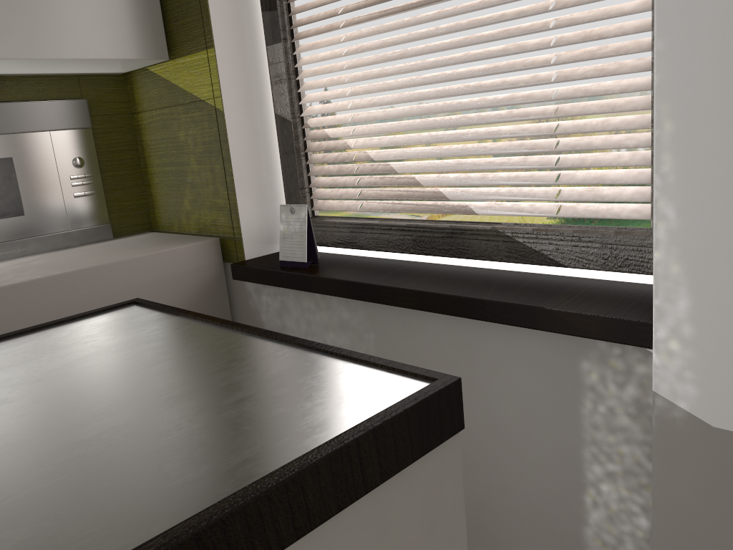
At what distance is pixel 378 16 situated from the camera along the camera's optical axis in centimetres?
160

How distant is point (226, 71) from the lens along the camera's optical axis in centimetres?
183

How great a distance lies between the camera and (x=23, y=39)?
1.65m

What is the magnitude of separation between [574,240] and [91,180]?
5.19 feet

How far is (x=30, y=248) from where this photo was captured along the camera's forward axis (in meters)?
2.00

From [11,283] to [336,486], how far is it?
4.53 feet

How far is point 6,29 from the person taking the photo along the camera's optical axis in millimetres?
1616

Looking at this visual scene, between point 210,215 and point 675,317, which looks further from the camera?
point 210,215

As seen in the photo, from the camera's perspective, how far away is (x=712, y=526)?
99cm

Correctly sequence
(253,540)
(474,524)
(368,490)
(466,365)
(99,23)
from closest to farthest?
(253,540)
(368,490)
(466,365)
(474,524)
(99,23)

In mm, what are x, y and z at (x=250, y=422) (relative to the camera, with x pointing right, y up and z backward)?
(-103, -130, -563)

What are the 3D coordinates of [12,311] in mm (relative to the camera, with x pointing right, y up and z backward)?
(-874, -89, -1567)

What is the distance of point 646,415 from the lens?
1.15m

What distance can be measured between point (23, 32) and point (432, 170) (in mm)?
1118

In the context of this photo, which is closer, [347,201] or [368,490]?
[368,490]

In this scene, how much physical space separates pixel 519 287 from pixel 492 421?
0.31 m

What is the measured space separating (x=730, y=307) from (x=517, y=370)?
49cm

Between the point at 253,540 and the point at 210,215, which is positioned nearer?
the point at 253,540

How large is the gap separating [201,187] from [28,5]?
2.16 ft

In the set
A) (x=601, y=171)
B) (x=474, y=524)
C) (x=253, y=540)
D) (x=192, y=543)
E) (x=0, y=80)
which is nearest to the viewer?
(x=192, y=543)

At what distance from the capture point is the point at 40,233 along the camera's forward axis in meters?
2.02

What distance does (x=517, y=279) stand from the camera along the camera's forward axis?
1.39 meters

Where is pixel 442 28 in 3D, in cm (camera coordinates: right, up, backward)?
(18, 58, -149)
